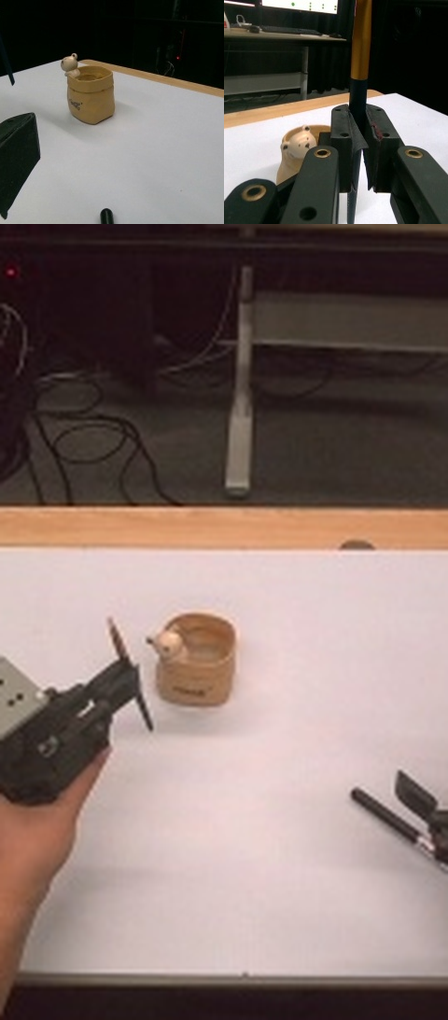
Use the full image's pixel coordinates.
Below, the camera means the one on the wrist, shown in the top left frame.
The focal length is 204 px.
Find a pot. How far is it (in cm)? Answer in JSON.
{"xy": [91, 95], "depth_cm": 30.7}
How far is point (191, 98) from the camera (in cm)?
40.9
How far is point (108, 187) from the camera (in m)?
0.222
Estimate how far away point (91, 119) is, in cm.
32.6
